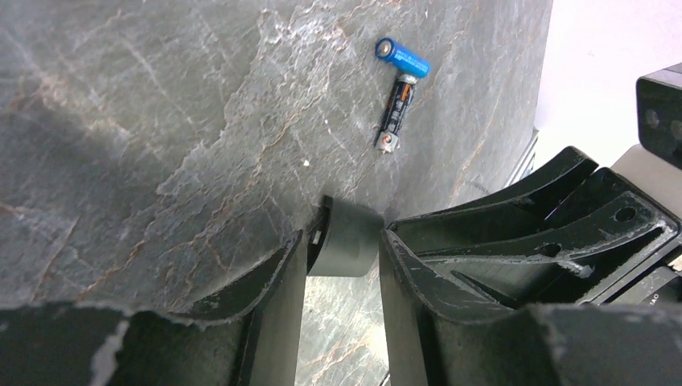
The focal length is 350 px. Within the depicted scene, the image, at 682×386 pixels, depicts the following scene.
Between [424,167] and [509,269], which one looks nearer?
[509,269]

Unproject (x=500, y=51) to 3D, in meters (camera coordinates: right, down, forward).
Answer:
(0.142, -0.132, 0.318)

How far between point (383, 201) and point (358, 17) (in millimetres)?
102

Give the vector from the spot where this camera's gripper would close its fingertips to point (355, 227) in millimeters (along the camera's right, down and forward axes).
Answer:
(7, -1, 30)

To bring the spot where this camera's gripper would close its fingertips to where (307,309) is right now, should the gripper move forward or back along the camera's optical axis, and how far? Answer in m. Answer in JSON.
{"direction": "forward", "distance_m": 0.026}

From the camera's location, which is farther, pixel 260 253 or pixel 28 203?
pixel 260 253

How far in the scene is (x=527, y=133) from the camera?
0.520 meters

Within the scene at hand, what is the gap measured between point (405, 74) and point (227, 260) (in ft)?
0.420

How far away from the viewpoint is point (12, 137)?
73mm

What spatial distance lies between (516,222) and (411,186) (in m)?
0.070

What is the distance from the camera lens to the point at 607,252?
155 millimetres

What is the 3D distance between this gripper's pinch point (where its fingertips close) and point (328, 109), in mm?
55

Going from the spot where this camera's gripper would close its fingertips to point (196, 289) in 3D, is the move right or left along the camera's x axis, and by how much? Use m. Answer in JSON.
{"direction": "left", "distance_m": 0.050}

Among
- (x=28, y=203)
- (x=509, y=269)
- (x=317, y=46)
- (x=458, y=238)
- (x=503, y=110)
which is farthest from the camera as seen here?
(x=503, y=110)

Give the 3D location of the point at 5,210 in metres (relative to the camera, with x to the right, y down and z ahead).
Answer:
(-0.074, 0.004, 0.075)

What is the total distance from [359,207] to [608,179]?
0.131 meters

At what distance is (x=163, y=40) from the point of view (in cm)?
9.1

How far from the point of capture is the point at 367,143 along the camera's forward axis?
18.1 centimetres

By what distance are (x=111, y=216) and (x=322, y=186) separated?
0.087 metres

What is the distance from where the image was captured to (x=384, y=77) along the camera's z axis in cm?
17.8

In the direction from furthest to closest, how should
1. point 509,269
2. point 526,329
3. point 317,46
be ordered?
point 509,269
point 317,46
point 526,329

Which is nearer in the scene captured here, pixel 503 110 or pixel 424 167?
pixel 424 167

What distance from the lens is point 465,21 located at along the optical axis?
239 millimetres

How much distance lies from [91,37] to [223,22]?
0.118 feet

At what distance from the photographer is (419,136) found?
227mm

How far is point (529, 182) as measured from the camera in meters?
0.200

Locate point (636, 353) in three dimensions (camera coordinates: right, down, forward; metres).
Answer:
(0.027, 0.015, 0.032)
